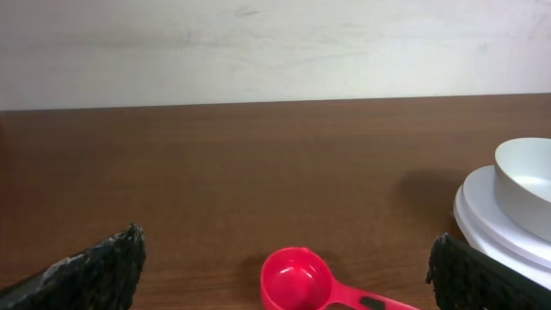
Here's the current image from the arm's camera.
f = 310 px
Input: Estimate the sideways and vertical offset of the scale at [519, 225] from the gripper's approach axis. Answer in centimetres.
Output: It's 19.9 centimetres right and 11.1 centimetres down in the gripper's frame.
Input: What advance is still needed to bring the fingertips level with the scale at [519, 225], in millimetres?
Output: Approximately 136 millimetres.
